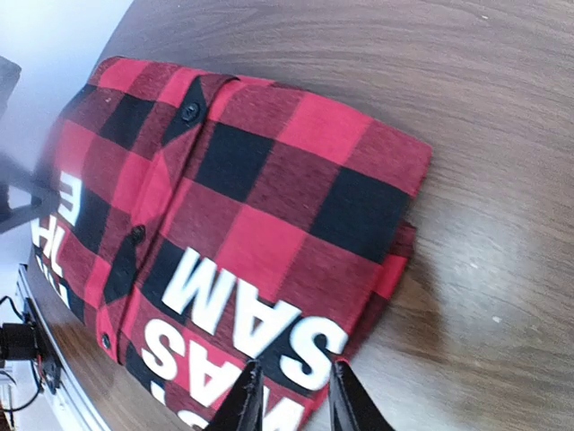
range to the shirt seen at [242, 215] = 15.7 cm
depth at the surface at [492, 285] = 12.6 cm
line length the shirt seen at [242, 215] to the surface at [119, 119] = 12.1 cm
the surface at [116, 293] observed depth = 17.3 cm
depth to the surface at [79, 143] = 18.8 cm
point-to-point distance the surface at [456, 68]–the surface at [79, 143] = 26.7 cm
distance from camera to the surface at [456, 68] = 15.5 cm
